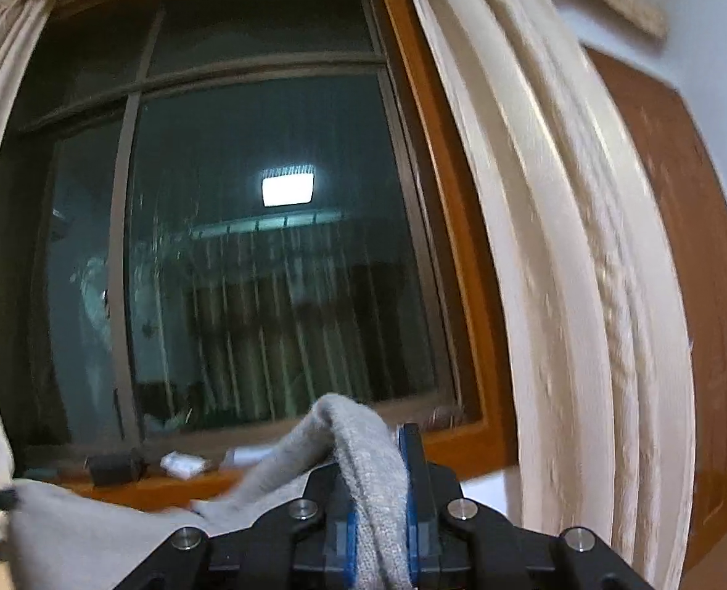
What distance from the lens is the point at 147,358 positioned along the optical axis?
2.390 ft

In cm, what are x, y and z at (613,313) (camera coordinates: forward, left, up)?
(59.5, -45.9, -2.3)

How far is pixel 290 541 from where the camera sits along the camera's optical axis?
0.07m

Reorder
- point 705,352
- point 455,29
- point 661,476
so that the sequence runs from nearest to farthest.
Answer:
point 661,476
point 455,29
point 705,352

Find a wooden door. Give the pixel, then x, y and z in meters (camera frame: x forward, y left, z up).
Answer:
[705,297], at (0.948, -1.206, 0.035)

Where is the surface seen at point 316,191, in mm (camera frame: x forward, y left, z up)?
(871, 111, 245)

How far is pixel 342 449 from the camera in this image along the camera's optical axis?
10.2 centimetres

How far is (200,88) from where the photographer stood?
859mm

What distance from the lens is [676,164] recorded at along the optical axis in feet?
3.43

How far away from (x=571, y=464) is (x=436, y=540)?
2.240 feet

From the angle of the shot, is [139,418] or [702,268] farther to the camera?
[702,268]

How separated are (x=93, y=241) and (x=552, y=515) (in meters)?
1.22

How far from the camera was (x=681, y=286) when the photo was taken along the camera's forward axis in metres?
0.92

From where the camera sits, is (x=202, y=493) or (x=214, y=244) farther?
(x=214, y=244)

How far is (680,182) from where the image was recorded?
40.46 inches

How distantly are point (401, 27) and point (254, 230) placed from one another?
0.69 m

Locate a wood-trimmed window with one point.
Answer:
(279, 247)

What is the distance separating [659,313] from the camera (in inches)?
24.85

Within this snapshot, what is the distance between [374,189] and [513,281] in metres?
0.40
